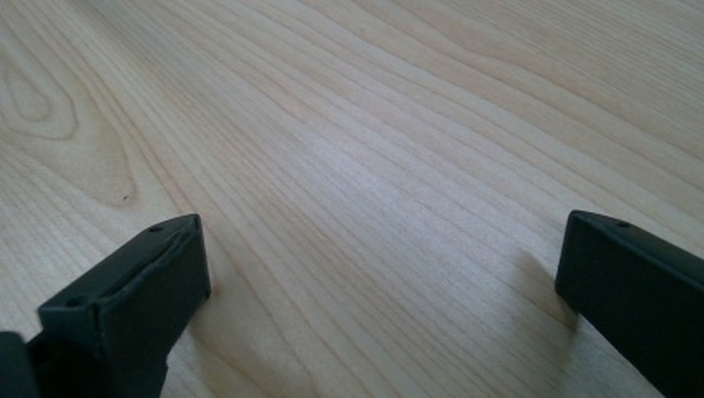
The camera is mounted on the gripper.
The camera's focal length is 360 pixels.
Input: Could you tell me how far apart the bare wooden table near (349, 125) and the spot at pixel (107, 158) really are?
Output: 3.1 in
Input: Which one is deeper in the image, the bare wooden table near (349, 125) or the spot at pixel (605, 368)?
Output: The bare wooden table near (349, 125)
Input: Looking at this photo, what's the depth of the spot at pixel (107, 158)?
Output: 4.5 in
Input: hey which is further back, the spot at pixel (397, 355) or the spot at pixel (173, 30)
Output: The spot at pixel (173, 30)
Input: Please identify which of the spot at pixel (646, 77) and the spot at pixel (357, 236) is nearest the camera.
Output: The spot at pixel (357, 236)
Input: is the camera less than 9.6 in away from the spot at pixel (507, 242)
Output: Yes
